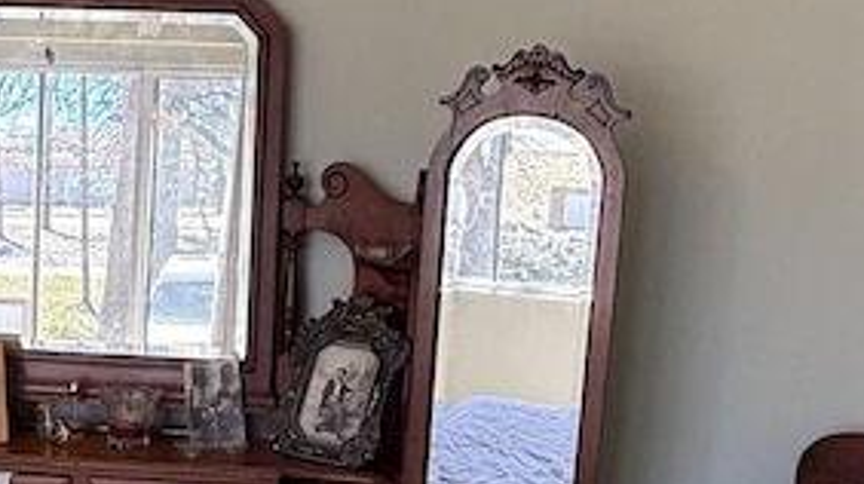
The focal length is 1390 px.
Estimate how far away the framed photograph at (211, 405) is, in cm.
224.2
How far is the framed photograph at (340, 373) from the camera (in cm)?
216.6
